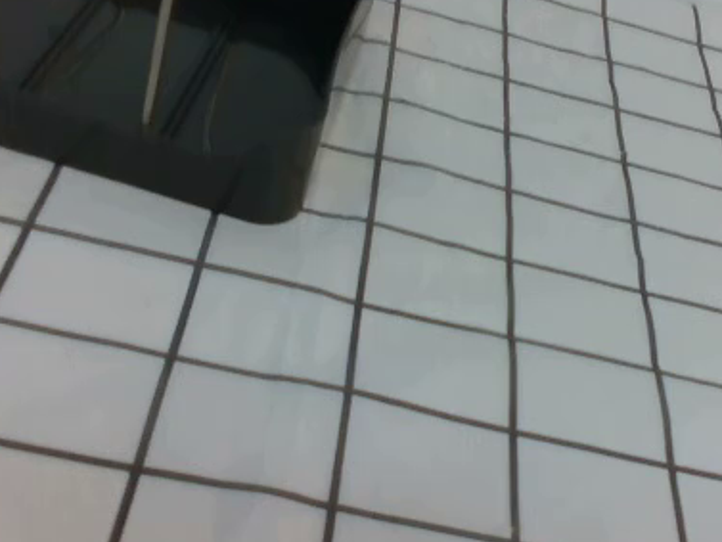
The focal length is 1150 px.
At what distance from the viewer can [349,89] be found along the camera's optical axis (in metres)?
0.445

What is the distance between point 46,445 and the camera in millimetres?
283

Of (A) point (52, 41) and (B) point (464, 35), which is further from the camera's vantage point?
(B) point (464, 35)

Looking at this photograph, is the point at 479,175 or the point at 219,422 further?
the point at 479,175

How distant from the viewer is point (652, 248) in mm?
411

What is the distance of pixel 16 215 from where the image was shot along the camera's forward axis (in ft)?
1.130

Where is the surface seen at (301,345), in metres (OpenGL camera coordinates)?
(-0.017, -0.021, -0.329)

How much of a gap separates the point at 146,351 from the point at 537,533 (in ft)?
0.377

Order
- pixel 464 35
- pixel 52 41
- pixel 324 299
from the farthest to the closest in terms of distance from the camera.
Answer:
1. pixel 464 35
2. pixel 52 41
3. pixel 324 299

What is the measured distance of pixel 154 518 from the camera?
0.273m

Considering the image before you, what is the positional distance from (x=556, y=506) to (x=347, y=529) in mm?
60

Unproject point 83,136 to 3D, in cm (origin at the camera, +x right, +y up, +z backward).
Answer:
(-8.3, 4.0, -35.8)

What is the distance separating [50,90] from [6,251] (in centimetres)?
8.2

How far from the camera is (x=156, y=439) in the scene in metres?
0.292

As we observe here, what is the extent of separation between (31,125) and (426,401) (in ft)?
0.479

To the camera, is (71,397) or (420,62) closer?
(71,397)

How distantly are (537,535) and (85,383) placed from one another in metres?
0.123

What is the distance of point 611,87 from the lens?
498mm

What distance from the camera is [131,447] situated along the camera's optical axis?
288mm

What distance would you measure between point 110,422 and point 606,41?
32.8 centimetres

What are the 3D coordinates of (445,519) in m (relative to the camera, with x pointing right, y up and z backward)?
(0.021, -0.064, -0.292)

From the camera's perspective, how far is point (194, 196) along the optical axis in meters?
0.363

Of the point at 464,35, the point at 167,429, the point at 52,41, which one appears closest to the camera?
the point at 167,429
